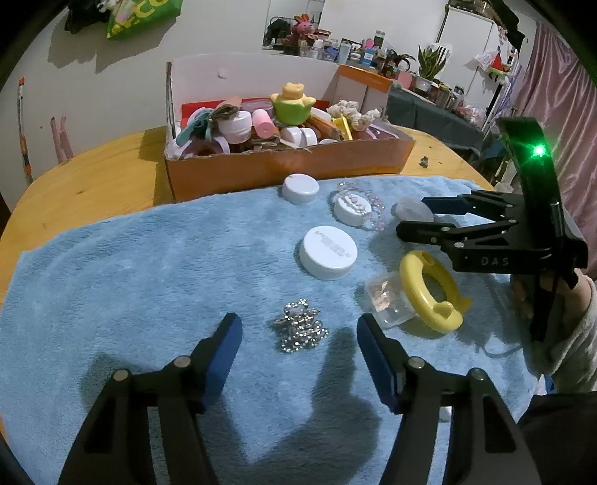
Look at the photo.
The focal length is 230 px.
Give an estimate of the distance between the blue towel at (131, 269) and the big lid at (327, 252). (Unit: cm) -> about 13.6 centimetres
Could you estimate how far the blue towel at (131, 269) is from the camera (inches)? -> about 5.0 inches
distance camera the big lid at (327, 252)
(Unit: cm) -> about 14.7 centimetres
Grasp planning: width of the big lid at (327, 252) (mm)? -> about 37 millimetres
